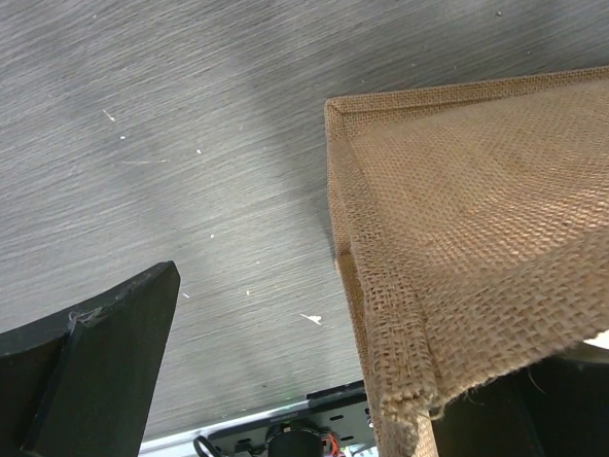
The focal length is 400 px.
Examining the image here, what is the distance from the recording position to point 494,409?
0.096 meters

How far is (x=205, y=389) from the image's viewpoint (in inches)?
16.86

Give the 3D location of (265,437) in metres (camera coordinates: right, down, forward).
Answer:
(-0.044, 0.237, 0.451)

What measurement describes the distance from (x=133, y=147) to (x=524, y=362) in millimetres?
285

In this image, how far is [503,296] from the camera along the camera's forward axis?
103 millimetres

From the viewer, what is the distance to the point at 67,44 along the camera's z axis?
0.257 m

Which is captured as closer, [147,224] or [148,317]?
[148,317]

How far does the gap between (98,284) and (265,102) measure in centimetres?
22.2

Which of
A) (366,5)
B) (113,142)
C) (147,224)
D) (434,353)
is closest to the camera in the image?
(434,353)

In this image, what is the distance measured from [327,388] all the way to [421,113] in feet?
0.985

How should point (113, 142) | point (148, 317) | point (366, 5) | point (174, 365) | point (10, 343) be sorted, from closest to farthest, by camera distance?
1. point (10, 343)
2. point (148, 317)
3. point (366, 5)
4. point (113, 142)
5. point (174, 365)

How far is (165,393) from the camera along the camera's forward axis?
428 mm

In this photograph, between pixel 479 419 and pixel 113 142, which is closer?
pixel 479 419

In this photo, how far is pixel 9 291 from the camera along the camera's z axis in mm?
354

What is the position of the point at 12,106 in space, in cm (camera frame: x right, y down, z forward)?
(-20.5, -8.6, 27.5)

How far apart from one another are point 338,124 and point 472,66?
99 mm

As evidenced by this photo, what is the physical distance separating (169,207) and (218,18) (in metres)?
0.145

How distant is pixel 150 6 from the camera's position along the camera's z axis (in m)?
0.249

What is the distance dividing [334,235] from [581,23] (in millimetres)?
217

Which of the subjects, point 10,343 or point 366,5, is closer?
point 10,343

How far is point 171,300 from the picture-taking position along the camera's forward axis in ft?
0.466

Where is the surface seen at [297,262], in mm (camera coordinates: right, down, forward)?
(-6, 30, 351)

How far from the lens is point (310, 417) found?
1.445 ft
